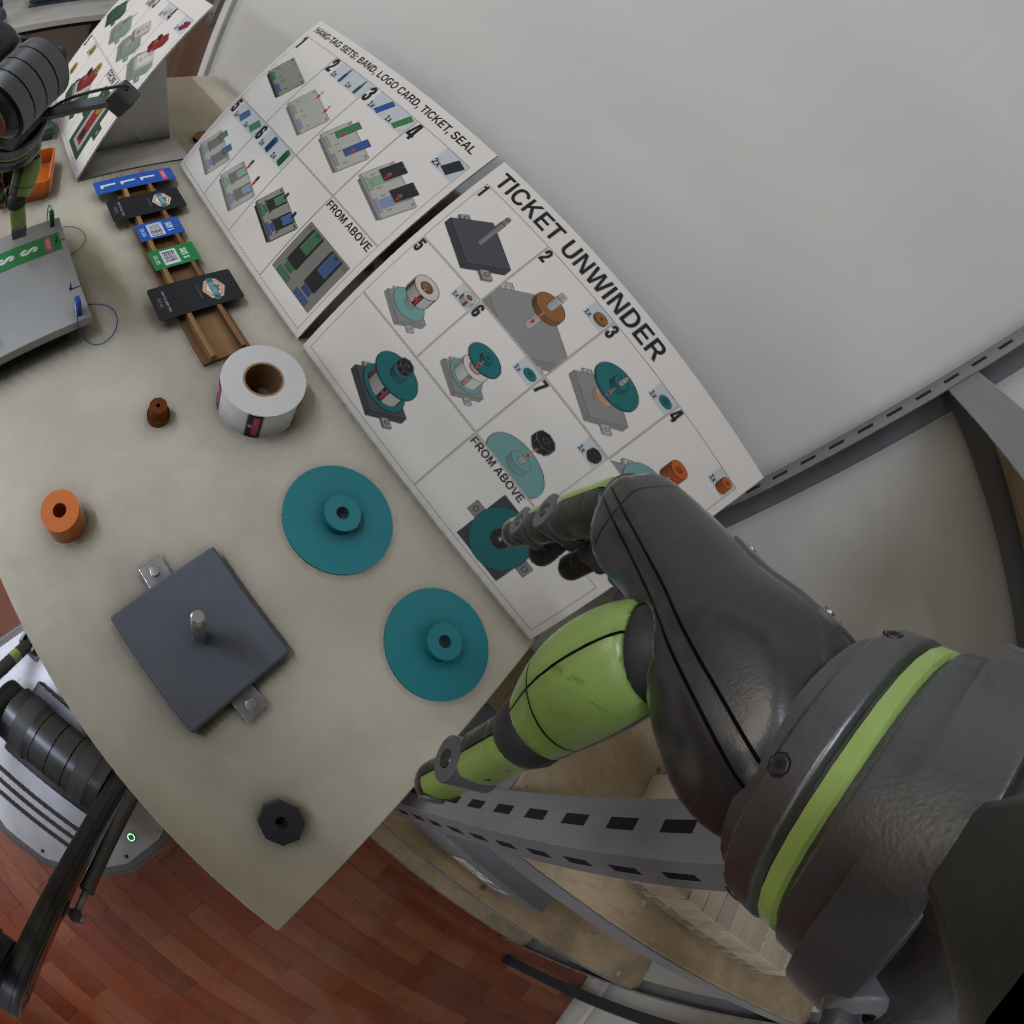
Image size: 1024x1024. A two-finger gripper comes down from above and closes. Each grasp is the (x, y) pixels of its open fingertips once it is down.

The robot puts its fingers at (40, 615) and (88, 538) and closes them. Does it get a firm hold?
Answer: No

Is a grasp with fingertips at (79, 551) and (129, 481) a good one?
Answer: No

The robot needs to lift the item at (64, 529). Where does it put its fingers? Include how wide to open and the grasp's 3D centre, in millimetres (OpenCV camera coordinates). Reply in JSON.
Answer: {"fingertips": [[40, 539], [90, 502]], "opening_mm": 57, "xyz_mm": [-367, 7, 266]}

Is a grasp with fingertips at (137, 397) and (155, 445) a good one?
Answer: No

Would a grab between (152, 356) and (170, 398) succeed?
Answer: No

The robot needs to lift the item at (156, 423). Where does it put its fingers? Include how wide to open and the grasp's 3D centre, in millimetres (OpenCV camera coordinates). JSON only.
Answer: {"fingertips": [[136, 418], [180, 415]], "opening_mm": 45, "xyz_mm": [-331, -89, 350]}

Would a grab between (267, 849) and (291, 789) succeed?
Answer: Yes

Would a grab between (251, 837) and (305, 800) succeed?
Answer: Yes

